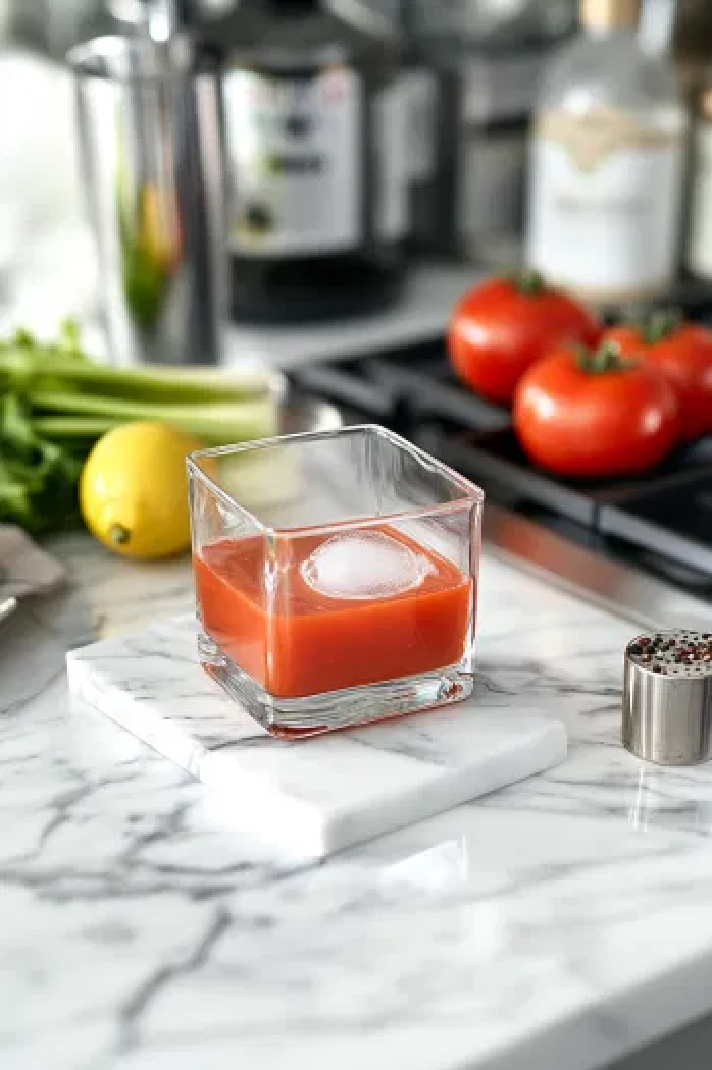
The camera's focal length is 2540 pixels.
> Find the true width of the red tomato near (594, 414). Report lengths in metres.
The red tomato near (594, 414): about 0.072 m.
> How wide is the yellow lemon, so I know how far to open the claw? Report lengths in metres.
I'd put it at 0.056 m.
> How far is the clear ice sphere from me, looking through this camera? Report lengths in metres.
I'd estimate 0.922 m.
